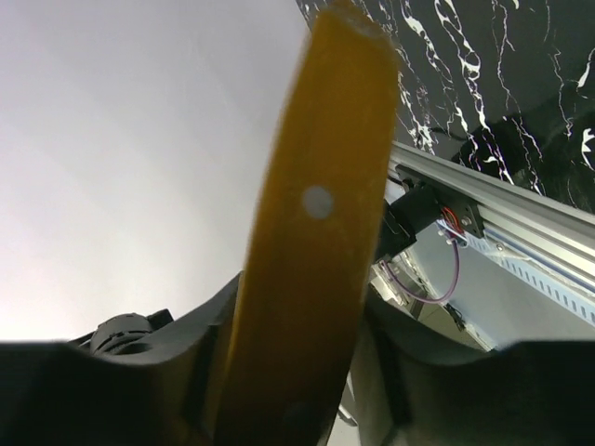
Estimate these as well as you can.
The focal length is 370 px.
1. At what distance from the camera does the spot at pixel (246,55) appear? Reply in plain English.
The spot at pixel (246,55) is at a depth of 0.698 metres.
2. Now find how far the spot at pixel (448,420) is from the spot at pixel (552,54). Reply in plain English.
distance from the spot at pixel (552,54) to the spot at pixel (448,420) is roughly 0.276 metres
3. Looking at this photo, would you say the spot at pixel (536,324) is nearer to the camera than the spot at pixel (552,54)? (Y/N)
N
